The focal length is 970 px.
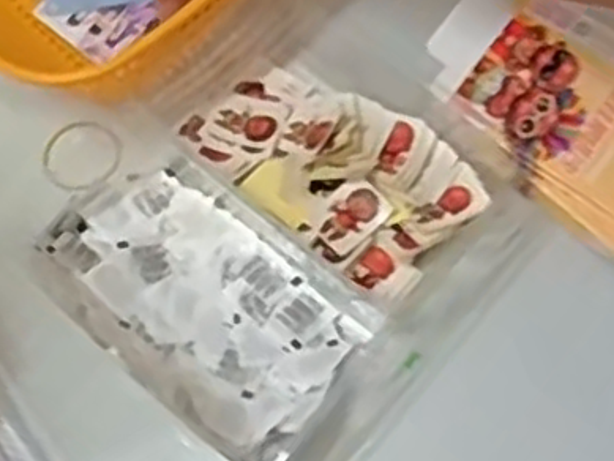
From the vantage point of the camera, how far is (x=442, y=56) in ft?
1.64

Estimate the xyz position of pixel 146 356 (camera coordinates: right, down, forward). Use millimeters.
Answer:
(-78, 61, 484)

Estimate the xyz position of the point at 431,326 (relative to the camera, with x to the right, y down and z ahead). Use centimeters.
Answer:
(6.5, 5.0, 50.5)

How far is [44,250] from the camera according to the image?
0.50 meters

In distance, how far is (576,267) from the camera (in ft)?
1.82

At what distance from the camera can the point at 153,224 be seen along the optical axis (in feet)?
1.75

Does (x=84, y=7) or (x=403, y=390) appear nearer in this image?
(x=403, y=390)

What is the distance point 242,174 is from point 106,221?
0.08 metres

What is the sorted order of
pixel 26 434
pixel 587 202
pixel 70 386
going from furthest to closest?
pixel 70 386 > pixel 587 202 > pixel 26 434

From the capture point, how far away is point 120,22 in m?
0.58

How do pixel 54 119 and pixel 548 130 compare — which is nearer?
pixel 548 130

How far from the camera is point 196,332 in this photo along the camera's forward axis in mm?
507

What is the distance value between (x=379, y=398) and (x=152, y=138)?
0.20m

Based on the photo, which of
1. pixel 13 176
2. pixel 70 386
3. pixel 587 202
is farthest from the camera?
pixel 13 176

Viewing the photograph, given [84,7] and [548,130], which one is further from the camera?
[84,7]

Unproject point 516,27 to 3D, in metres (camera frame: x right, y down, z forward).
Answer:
(0.109, -0.106, 0.494)

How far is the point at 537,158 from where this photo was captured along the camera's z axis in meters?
0.47

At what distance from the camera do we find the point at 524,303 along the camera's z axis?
56.9cm

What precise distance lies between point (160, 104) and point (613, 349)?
29.9 cm

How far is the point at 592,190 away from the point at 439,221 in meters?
0.09

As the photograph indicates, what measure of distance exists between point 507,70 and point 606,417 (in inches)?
8.59

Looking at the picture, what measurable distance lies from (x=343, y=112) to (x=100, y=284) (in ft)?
0.52

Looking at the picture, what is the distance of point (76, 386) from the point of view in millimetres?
509
